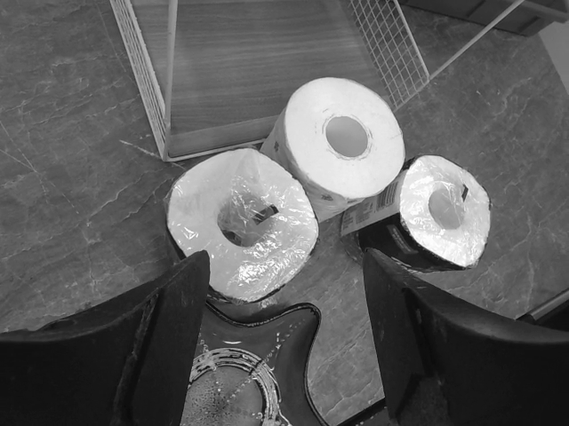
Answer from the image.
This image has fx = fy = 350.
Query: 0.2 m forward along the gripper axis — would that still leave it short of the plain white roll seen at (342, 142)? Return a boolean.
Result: False
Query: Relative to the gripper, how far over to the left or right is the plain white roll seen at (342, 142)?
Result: Right by 0.047 m
